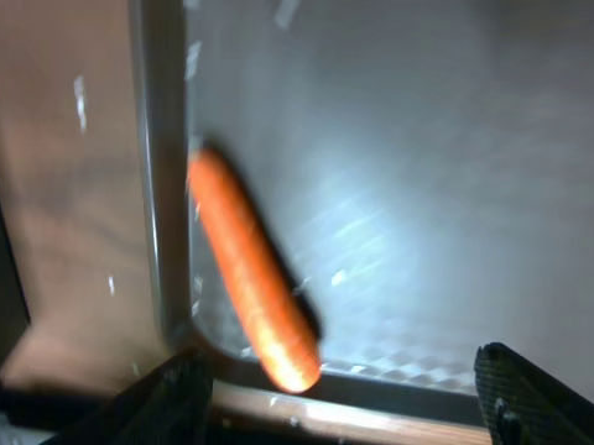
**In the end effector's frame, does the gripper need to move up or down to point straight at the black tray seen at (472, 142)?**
up

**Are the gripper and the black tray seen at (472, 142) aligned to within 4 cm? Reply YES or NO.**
NO

